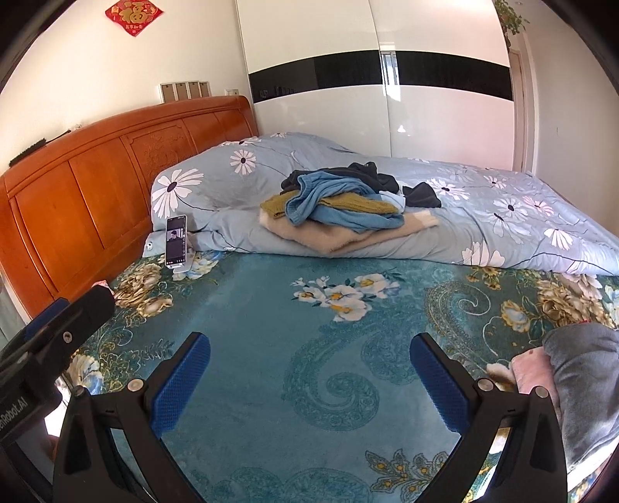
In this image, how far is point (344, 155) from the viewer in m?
1.330

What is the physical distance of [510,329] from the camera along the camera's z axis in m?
0.302

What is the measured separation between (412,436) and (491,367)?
0.168m

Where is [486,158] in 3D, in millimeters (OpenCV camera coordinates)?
(1241, -761, 1203)

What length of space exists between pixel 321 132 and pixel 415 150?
26.85 inches

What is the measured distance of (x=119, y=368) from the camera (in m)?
0.352

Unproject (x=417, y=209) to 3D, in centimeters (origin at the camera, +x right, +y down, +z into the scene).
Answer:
(30.8, -16.3, 62.3)

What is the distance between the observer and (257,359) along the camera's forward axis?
0.374 m

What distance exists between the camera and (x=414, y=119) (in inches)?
49.61

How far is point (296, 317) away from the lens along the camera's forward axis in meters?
0.444

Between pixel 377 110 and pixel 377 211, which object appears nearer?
pixel 377 211

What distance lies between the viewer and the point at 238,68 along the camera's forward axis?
1271mm

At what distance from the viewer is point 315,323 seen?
1.395 feet

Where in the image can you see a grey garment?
(583, 382)

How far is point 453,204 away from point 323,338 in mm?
609

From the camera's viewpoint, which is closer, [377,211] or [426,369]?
[426,369]

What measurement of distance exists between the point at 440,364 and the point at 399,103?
1.687 metres

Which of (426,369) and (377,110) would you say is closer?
(426,369)
